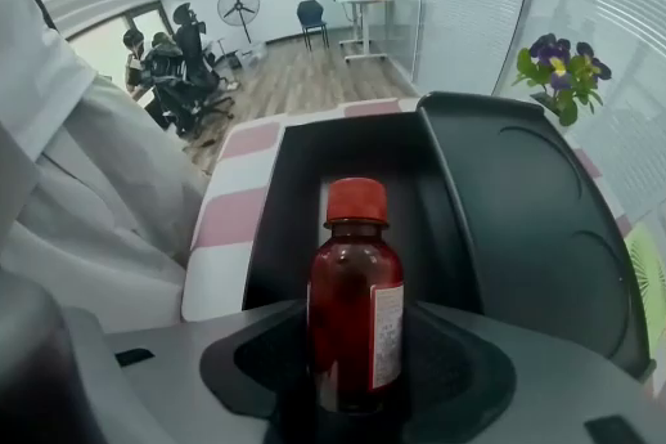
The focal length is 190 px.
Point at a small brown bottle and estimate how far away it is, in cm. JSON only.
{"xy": [356, 292], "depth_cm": 7.6}
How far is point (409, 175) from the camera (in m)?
0.190
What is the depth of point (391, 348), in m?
0.076
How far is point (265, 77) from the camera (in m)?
1.868
